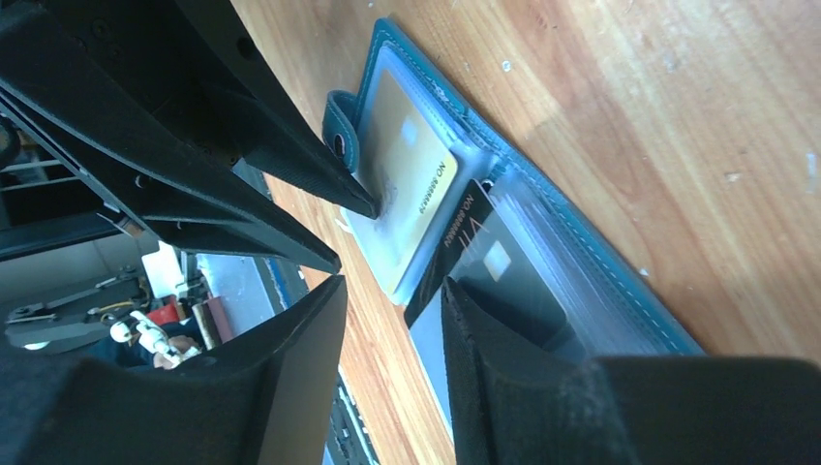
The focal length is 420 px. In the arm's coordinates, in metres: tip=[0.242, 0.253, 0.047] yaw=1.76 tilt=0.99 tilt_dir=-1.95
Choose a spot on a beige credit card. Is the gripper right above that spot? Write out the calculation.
Beige credit card: at (409, 165)
Where the gripper would land: (434, 267)
Offset right in the image ≈ -0.014 m
Offset up in the image ≈ 0.038 m
Image right, in the arm's axes = (cos(yaw), sin(yaw)) = (cos(1.76), sin(1.76)) = (-0.188, 0.982)
Image up, in the arm's axes = (-sin(yaw), cos(yaw)) = (-0.982, -0.188)
Move = offset right * image right + offset up * image up = -0.014 * (-0.188, 0.982) + 0.038 * (-0.982, -0.188) = (-0.035, -0.021) m
New position = tip + move = (0.242, 0.253) + (-0.035, -0.021) = (0.207, 0.232) m
Distance to move = sqrt((-0.035)^2 + (-0.021)^2) = 0.041 m
Lined up (within 0.02 m)? 0.041 >= 0.02, so no
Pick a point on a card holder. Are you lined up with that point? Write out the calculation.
Card holder: at (440, 99)
Where the gripper would land: (434, 267)
Offset right in the image ≈ -0.001 m
Offset up in the image ≈ 0.062 m
Image right, in the arm's axes = (cos(yaw), sin(yaw)) = (cos(1.76), sin(1.76)) = (-0.188, 0.982)
Image up, in the arm's axes = (-sin(yaw), cos(yaw)) = (-0.982, -0.188)
Move = offset right * image right + offset up * image up = -0.001 * (-0.188, 0.982) + 0.062 * (-0.982, -0.188) = (-0.061, -0.013) m
New position = tip + move = (0.242, 0.253) + (-0.061, -0.013) = (0.181, 0.240) m
Distance to move = sqrt((-0.061)^2 + (-0.013)^2) = 0.062 m
Lined up (within 0.02 m)? 0.062 >= 0.02, so no
